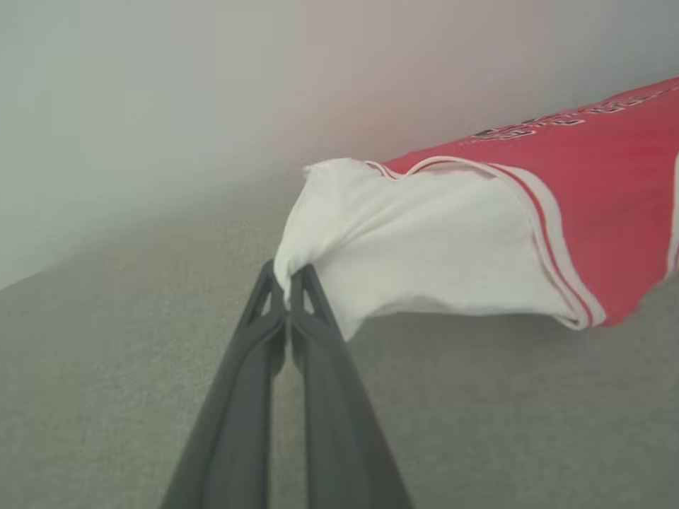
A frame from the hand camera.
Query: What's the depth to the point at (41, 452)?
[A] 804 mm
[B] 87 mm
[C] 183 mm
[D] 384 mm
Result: [C]
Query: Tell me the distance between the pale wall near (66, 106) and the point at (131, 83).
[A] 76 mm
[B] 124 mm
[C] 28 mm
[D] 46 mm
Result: [A]
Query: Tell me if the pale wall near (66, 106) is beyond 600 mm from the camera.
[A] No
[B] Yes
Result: [A]
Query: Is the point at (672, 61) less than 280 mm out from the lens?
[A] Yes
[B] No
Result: [B]
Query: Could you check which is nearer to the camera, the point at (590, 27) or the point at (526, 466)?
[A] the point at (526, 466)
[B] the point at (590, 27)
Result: [A]
